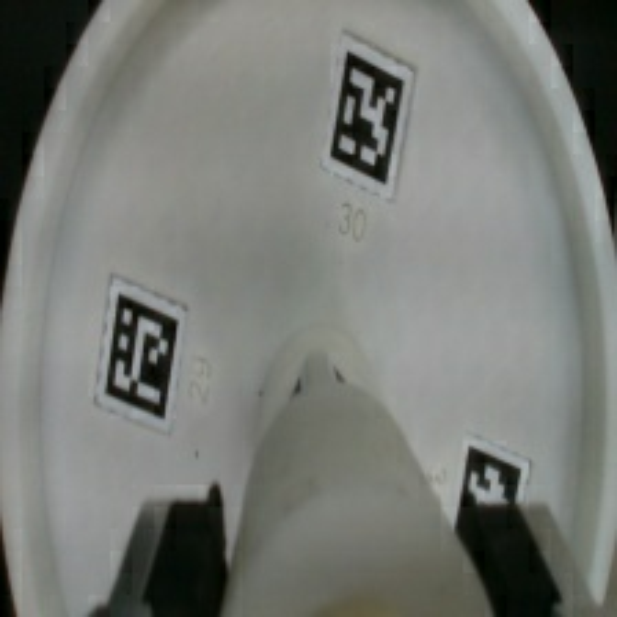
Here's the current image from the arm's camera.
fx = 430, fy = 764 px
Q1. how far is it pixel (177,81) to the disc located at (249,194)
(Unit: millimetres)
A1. 31

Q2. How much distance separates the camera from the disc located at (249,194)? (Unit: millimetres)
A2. 149

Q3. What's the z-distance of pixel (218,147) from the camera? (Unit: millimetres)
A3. 147

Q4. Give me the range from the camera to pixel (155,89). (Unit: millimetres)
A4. 144

